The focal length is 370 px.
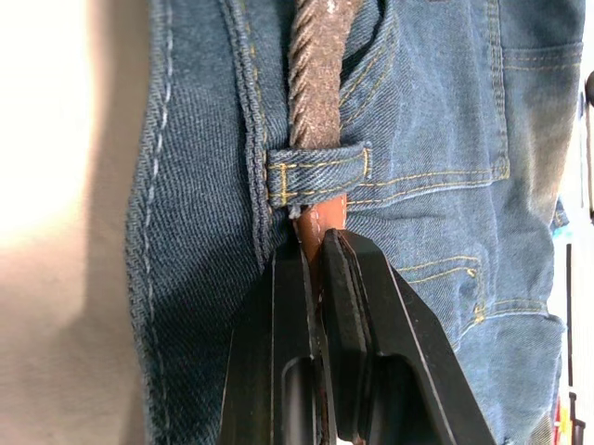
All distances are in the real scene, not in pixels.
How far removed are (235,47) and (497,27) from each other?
8.34 inches

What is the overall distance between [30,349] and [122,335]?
16 millimetres

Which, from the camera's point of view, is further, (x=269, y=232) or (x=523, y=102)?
(x=523, y=102)

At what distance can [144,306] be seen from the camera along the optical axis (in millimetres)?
74

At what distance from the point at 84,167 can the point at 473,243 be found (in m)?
0.16

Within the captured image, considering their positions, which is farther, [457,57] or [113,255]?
[457,57]

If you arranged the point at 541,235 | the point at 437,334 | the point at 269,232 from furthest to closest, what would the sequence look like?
1. the point at 541,235
2. the point at 269,232
3. the point at 437,334

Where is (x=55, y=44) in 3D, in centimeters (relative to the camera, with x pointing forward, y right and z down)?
(6.6, -4.5, -3.1)

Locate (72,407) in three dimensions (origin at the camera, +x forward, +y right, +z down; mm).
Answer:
(70, -44, 37)

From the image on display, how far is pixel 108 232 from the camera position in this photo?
0.238 feet

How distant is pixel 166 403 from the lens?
75 millimetres

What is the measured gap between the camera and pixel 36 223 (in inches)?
2.58

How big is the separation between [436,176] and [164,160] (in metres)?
0.11

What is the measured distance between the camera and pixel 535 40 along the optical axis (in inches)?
9.29

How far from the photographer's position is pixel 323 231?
9.1cm

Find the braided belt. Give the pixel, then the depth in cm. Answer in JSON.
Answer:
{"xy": [316, 56], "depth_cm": 9.0}

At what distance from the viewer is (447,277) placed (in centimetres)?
14.6

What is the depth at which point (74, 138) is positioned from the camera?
6.8 cm
